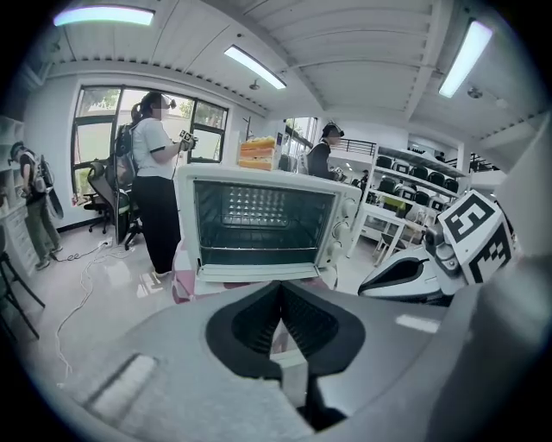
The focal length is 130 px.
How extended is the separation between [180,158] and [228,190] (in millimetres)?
2932

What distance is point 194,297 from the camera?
0.24 m

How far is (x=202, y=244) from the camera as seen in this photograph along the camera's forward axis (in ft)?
0.94

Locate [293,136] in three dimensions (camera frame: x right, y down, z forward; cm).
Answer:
(57.3, -286.4, 417.1)

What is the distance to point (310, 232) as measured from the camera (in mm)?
402

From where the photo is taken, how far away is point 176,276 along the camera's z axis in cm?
27.9

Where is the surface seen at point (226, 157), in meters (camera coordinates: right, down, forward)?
(-1.342, -1.578, 3.120)

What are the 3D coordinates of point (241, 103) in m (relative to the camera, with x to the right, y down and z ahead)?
(-0.928, -2.989, 2.689)

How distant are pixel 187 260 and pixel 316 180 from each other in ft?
1.35

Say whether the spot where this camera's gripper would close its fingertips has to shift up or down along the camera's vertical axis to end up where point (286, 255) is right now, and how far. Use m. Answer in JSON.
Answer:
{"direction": "down", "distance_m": 0.046}

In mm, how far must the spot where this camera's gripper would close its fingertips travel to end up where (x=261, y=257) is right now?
219

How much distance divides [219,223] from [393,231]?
270.2 centimetres

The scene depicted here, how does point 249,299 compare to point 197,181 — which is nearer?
point 249,299

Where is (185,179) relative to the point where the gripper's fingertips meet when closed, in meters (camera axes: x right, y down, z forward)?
(-0.176, -0.124, 0.095)

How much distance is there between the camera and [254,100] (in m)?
2.81

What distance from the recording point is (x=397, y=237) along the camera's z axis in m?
1.29

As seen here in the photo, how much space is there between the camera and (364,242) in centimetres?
218.3

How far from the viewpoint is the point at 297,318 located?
80 millimetres

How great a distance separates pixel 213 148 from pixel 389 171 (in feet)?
12.87

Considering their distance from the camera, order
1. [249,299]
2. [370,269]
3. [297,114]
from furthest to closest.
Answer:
[297,114], [370,269], [249,299]

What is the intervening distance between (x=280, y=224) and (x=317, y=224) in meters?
0.24

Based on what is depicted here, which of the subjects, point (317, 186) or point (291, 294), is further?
point (317, 186)

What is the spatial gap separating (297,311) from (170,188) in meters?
1.10

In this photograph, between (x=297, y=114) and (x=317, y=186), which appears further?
(x=297, y=114)

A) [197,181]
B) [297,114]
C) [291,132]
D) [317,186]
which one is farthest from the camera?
[291,132]

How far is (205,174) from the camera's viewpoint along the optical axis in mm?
213

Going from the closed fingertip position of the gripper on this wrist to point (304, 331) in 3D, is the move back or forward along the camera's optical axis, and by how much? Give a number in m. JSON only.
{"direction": "back", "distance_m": 0.038}
